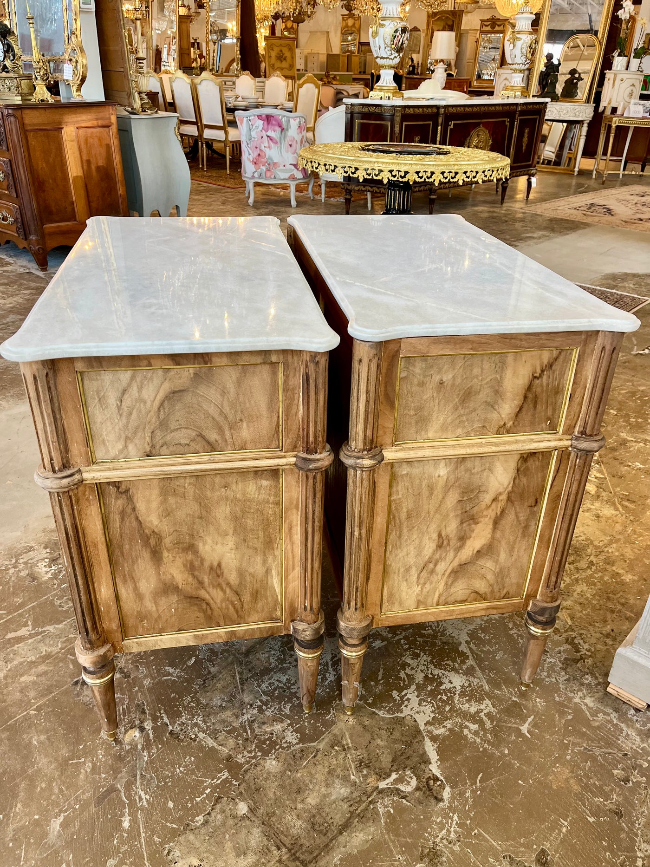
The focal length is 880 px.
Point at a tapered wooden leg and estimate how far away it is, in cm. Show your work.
Location: (70, 535)
Endpoints: (36, 363), (112, 738)
Size in the image = √((112 - 36)² + (738 - 363)²) = 383 px
Physical size ≈ 67.1 cm
Depth = focal length · physical size / size in the image = 880 · 67.1 / 383 = 154.2 cm
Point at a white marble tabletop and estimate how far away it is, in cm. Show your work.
Location: (442, 279)
Endpoints: (289, 222), (640, 323)
Size in the image = √((640 - 289)² + (323 - 222)²) = 365 px
Physical size ≈ 71.9 cm
Depth = focal length · physical size / size in the image = 880 · 71.9 / 365 = 173.3 cm
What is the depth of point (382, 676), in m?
1.980
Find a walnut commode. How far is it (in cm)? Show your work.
Location: (451, 424)
Endpoints: (441, 216), (524, 681)
Size in the image = √((524 - 441)² + (681 - 216)²) = 472 px
Physical size ≈ 89.6 cm
Depth = focal length · physical size / size in the image = 880 · 89.6 / 472 = 167.1 cm
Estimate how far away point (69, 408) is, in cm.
145.9
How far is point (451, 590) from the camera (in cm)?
179.1
